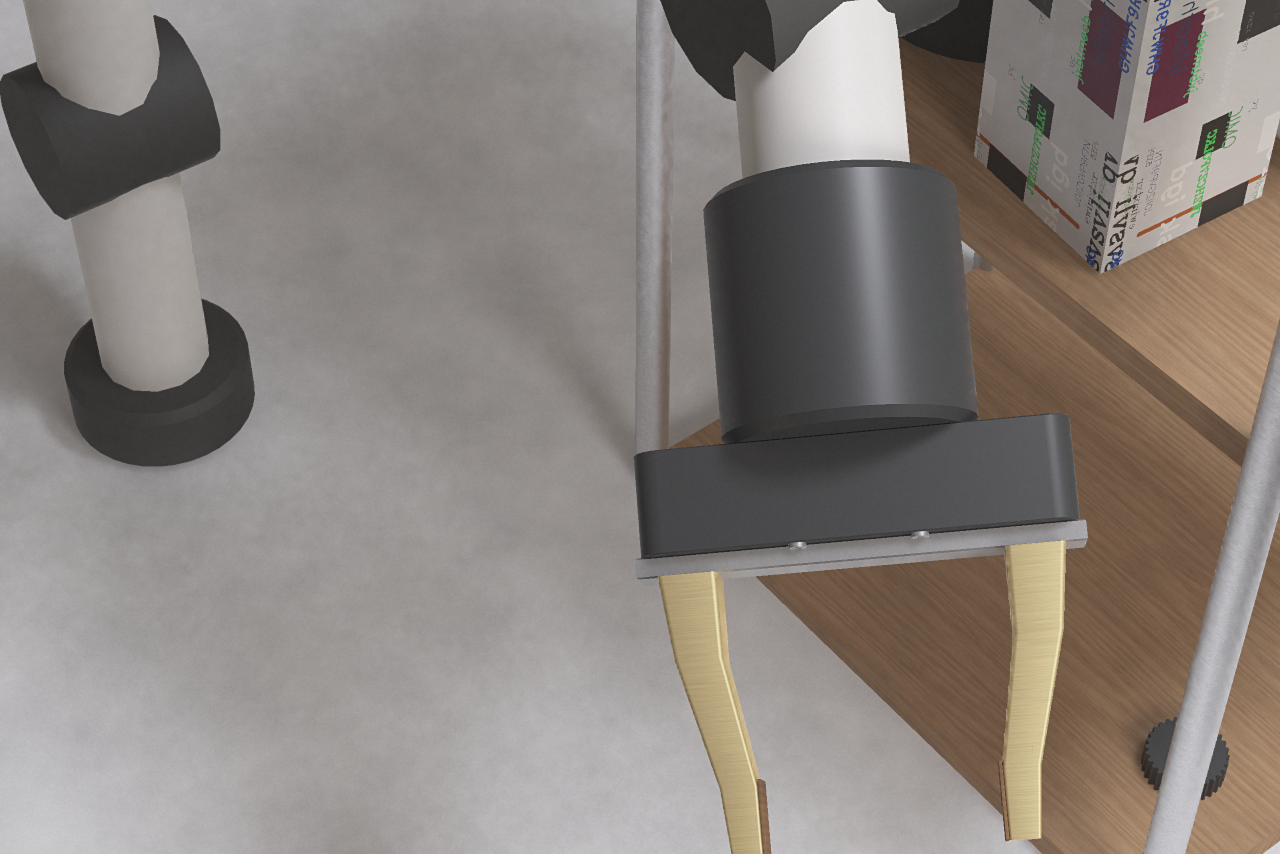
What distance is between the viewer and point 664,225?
1.087 meters

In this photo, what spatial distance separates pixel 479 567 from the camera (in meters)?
1.176

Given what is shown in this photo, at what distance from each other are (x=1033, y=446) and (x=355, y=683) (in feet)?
1.529

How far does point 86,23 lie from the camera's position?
3.427 ft

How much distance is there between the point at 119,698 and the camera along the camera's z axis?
1.128 metres

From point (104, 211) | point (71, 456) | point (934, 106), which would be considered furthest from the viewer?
point (71, 456)

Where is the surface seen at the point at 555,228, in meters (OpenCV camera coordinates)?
(-0.041, -0.097, 1.319)

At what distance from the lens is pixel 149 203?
111.9cm

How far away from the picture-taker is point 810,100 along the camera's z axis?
0.753m

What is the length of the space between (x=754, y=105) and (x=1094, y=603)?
1.469 feet

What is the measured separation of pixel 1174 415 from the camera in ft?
3.999

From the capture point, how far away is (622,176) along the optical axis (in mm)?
1344

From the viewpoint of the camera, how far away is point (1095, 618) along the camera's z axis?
1141mm

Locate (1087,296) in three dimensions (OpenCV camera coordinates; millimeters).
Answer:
(147, -43, 881)

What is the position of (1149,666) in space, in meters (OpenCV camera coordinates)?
(0.213, 0.100, 1.124)

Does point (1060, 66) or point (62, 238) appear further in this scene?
point (62, 238)

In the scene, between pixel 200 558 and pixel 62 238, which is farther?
pixel 62 238

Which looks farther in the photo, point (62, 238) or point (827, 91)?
point (62, 238)

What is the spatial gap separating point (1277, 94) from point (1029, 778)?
0.270 m

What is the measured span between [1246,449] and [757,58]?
203mm

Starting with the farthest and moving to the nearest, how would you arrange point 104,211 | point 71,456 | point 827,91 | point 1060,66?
point 71,456 > point 104,211 > point 1060,66 > point 827,91

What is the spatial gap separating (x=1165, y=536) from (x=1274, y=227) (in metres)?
0.293

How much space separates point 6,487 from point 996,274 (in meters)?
0.471
